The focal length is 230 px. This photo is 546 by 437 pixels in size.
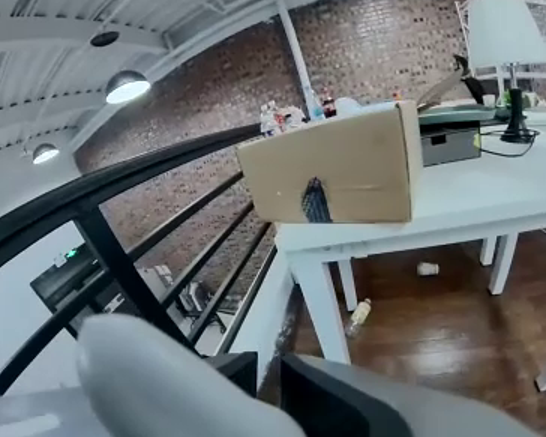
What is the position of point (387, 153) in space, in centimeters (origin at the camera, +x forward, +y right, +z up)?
(23.1, 12.5, 7.2)

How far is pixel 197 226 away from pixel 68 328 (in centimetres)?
394.0

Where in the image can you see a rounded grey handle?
[194,431]

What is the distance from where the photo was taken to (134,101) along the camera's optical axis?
3.549 meters

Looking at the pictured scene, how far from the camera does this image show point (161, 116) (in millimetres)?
3542

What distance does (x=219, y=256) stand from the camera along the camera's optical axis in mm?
4522

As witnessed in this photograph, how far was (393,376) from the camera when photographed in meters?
0.682

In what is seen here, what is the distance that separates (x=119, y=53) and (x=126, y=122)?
1.342 metres

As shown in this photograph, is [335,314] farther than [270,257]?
No

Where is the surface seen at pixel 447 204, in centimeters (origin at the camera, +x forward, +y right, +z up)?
(26.5, 23.7, 2.3)

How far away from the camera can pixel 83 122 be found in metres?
4.036

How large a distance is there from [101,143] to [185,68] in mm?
2684

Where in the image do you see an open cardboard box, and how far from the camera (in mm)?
[332, 182], 288 mm

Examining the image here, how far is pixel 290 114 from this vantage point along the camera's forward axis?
1163 mm

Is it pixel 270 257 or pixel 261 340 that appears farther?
pixel 270 257

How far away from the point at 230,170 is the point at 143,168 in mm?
3117

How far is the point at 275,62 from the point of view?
9.011 ft

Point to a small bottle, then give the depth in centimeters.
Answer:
(363, 310), 98.0 centimeters

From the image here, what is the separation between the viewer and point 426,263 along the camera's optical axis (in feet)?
3.519

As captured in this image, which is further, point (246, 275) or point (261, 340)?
point (246, 275)
